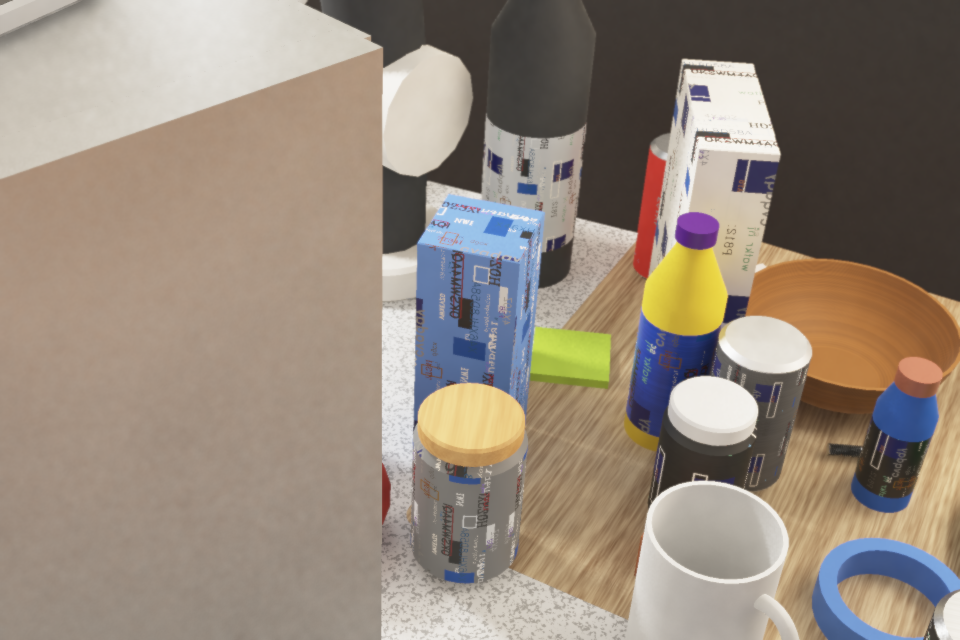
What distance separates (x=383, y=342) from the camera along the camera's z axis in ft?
3.438

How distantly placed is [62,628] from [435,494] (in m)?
0.446

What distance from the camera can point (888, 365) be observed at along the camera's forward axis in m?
1.044

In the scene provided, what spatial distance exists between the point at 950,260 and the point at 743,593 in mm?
866

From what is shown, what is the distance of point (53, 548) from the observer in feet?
1.089

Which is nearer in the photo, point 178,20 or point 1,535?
point 1,535

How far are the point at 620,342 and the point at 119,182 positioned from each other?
800 millimetres

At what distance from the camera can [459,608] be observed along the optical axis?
815 millimetres

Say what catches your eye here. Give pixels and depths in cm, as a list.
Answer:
- bottle (676, 325): 88.0 cm
- tile (570, 357): 103.0 cm

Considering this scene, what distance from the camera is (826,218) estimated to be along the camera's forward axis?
1465mm

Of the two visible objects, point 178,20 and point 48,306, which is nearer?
point 48,306

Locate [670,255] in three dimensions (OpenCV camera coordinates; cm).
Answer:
(13.7, -4.6, 87.7)

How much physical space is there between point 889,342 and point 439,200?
0.461 m

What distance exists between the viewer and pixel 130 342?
1.047ft

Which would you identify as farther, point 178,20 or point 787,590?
point 787,590

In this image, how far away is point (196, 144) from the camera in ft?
1.003

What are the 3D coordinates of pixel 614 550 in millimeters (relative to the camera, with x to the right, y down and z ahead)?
(95, 163, 864)

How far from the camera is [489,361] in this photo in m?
0.849
